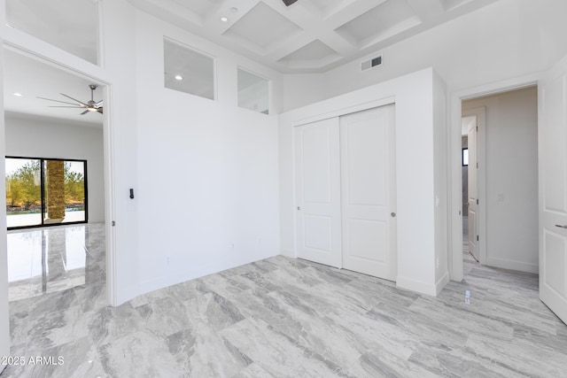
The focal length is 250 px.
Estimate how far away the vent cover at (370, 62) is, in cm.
416.8
